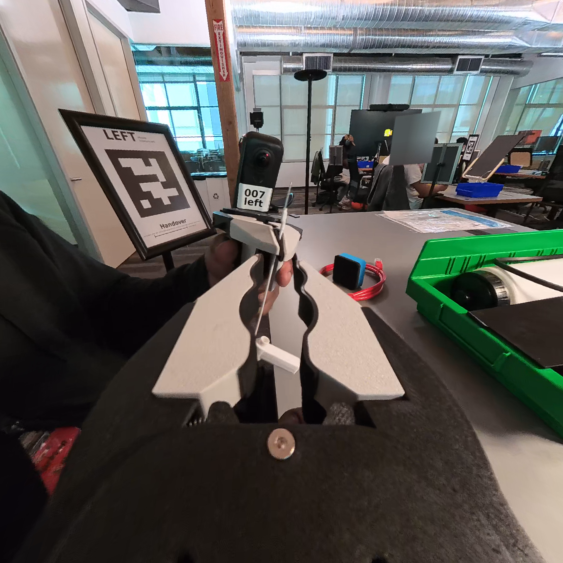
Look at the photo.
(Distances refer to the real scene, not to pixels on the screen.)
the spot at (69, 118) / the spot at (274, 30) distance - 5.057 m
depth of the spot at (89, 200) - 2.175 m
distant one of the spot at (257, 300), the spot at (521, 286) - the spot at (521, 286)
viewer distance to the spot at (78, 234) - 2.062 m
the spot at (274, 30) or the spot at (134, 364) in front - the spot at (134, 364)
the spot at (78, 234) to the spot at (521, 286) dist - 2.751 m
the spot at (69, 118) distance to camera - 0.454 m
